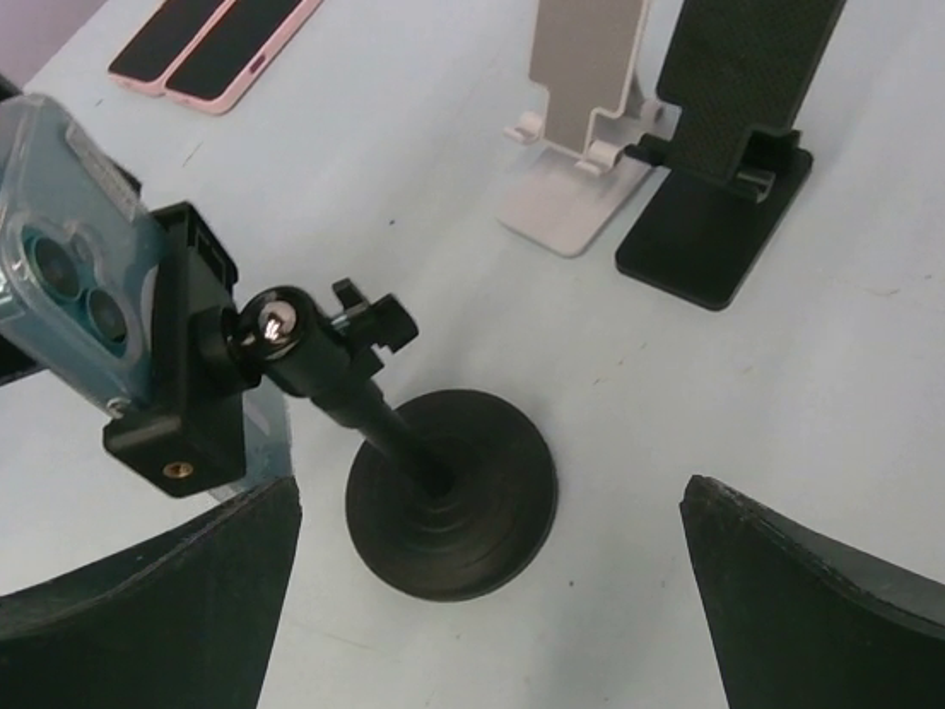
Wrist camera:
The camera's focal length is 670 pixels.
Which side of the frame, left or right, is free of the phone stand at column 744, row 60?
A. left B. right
A
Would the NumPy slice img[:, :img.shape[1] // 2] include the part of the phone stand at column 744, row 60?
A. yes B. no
B
